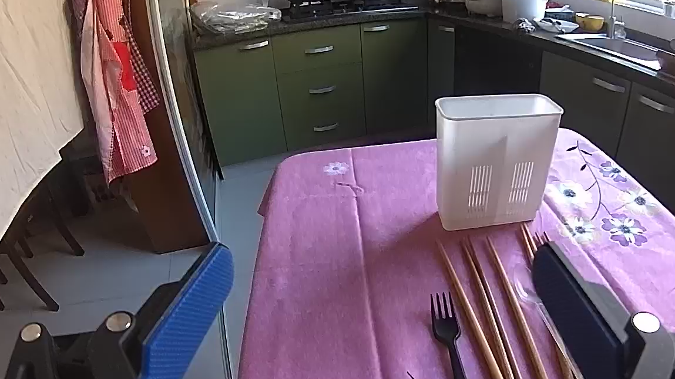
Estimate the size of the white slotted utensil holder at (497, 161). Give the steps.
Real span ≈ 16.6 cm
Opposite edges: (498, 94), (500, 225)
Span in the image = √((500 - 498)² + (225 - 94)²) = 131 px
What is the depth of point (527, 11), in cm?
142.1
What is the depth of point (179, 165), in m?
1.19
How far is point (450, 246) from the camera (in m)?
0.42
